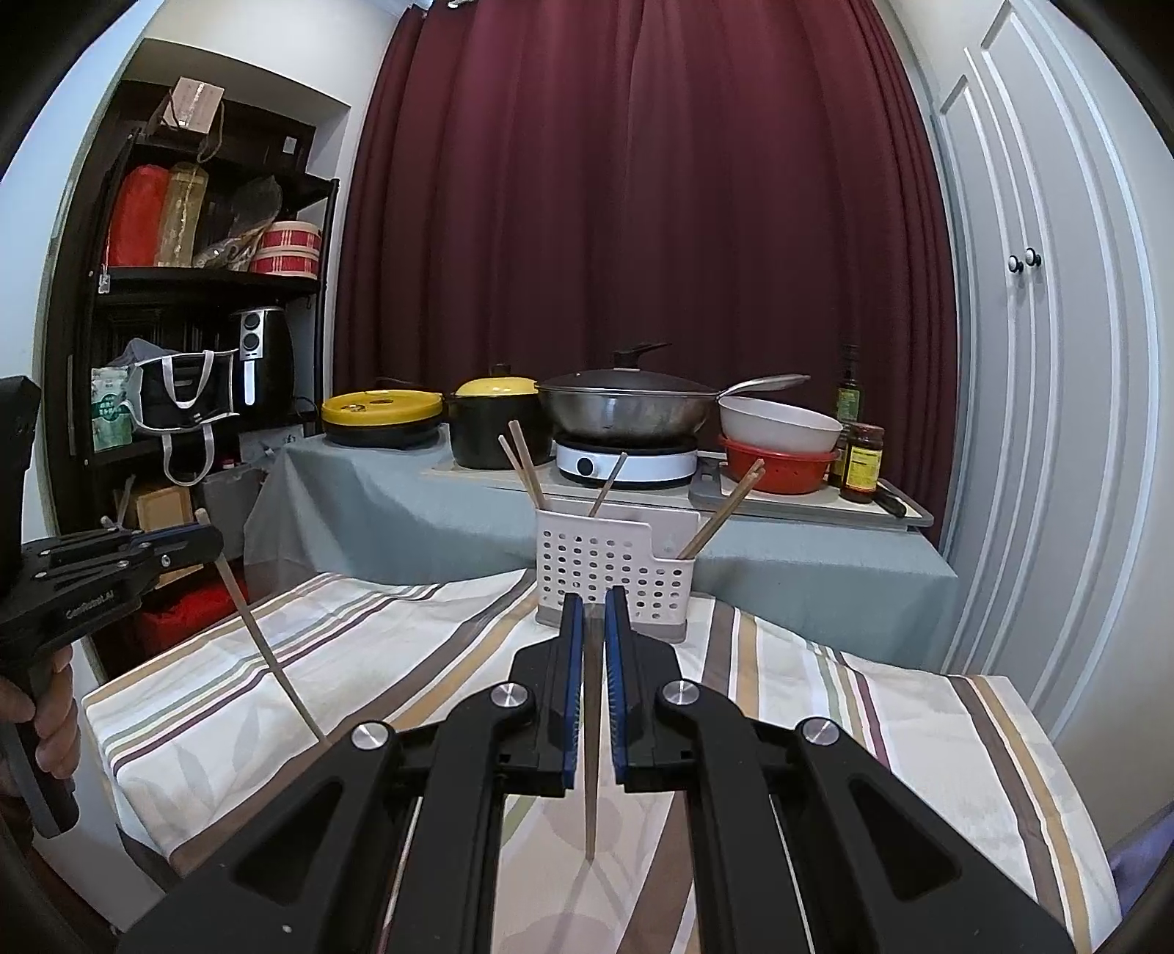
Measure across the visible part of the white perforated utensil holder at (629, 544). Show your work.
True size ≈ 18.1 cm
Edge pixels: (537, 560), (691, 576)
Size in pixels = sqrt((691 - 537)^2 + (576 - 560)^2) = 155 px
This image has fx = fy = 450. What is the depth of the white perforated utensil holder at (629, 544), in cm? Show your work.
Distance from the camera = focal length * true size / size in pixels = 450 * 18.1 / 155 = 52.5 cm
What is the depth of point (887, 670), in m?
0.432
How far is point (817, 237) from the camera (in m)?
0.881
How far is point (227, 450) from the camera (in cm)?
90.5
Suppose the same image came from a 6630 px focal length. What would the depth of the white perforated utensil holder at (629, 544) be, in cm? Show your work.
Distance from the camera = focal length * true size / size in pixels = 6630 * 18.1 / 155 = 774.2 cm
